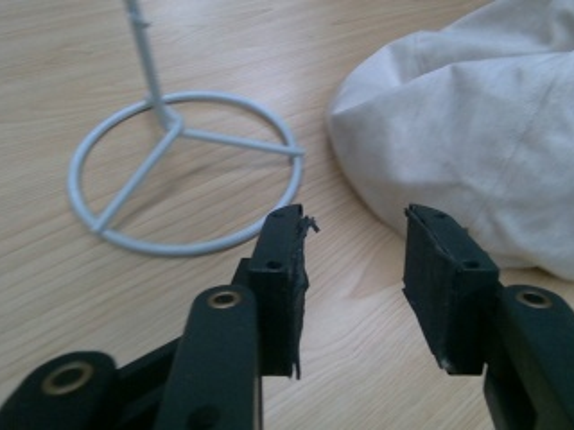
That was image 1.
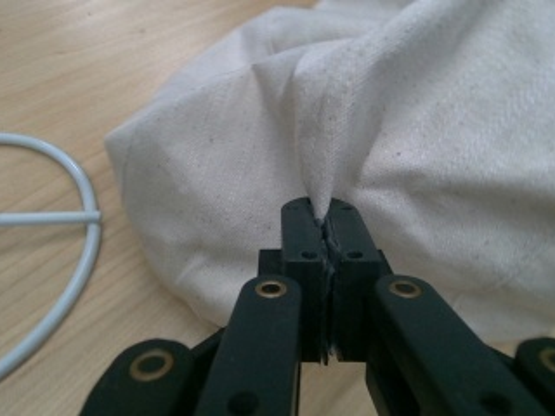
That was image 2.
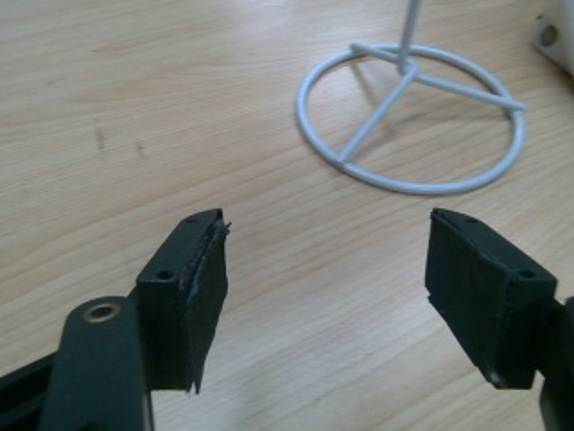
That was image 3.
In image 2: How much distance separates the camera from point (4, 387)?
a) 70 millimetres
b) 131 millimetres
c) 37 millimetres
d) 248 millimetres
b
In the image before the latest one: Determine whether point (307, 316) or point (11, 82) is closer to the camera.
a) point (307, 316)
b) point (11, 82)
a
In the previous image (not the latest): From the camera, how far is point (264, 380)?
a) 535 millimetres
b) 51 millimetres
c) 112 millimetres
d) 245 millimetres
b
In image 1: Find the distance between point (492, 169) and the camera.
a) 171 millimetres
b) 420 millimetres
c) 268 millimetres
a
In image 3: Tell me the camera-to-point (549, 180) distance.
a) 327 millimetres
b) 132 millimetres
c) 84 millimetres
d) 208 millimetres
d
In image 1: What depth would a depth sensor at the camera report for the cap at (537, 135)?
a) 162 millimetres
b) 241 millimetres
a
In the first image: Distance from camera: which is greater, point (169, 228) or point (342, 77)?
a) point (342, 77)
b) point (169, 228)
a
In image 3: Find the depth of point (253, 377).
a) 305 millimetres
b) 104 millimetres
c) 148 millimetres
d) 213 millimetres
c
